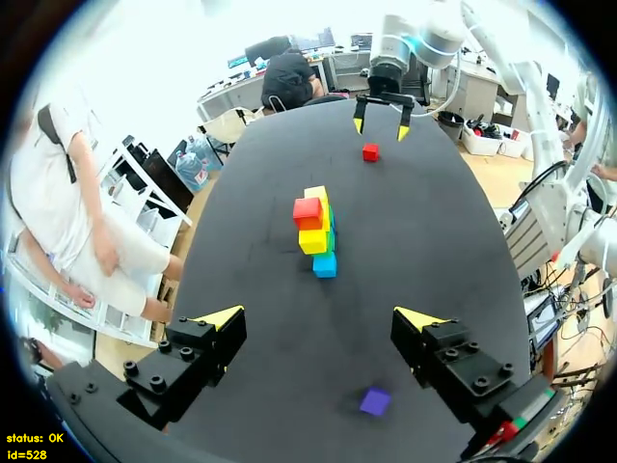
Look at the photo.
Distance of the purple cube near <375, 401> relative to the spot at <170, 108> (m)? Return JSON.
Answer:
{"estimate_m": 3.069}
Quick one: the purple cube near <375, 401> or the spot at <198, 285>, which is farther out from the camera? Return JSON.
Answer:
{"estimate": "spot at <198, 285>"}
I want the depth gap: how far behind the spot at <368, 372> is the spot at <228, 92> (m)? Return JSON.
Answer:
{"estimate_m": 2.251}
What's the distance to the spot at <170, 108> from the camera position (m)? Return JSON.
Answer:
{"estimate_m": 1.685}
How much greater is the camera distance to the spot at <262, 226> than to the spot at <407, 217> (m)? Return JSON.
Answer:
{"estimate_m": 0.063}
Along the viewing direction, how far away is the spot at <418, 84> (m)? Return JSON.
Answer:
{"estimate_m": 1.193}
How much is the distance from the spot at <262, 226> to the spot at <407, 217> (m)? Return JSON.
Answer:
{"estimate_m": 0.279}
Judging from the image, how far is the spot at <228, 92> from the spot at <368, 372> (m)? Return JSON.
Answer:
{"estimate_m": 3.728}
